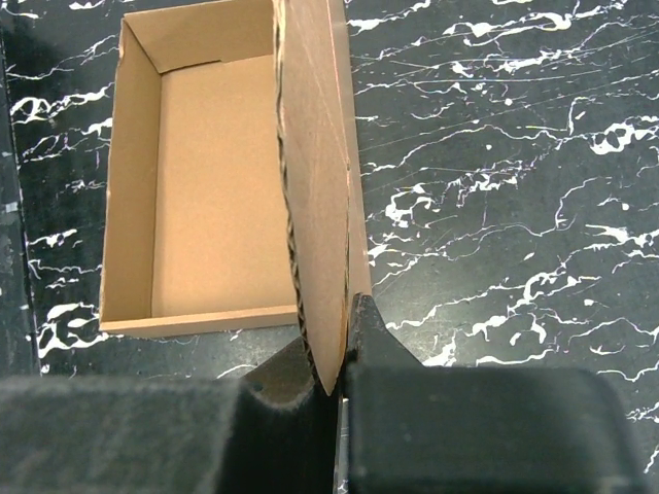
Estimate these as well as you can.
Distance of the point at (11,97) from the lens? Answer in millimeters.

451mm

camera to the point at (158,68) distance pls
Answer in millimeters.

420mm

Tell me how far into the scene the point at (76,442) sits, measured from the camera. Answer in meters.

0.032m

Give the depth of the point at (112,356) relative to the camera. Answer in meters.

0.378m

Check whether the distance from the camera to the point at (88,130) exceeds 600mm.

No

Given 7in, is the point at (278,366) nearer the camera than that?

Yes

